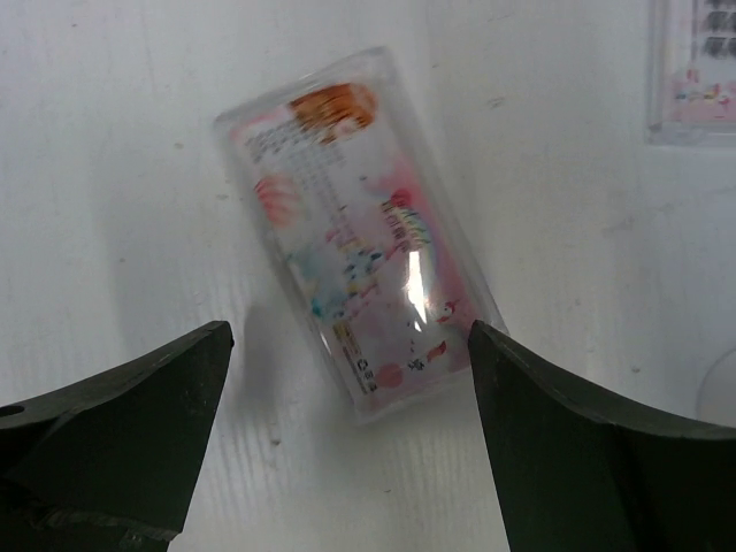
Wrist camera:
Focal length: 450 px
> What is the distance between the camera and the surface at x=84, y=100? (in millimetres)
Somewhere near 162 mm.
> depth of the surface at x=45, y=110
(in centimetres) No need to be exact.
That's 16 cm.
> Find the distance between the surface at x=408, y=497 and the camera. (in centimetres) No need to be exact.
The depth is 17 cm.
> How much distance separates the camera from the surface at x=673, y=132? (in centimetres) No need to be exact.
The surface at x=673, y=132 sits about 16 cm away.
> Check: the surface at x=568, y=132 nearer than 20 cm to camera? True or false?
true
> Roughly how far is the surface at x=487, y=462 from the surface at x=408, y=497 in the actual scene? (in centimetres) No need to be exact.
That's roughly 3 cm.
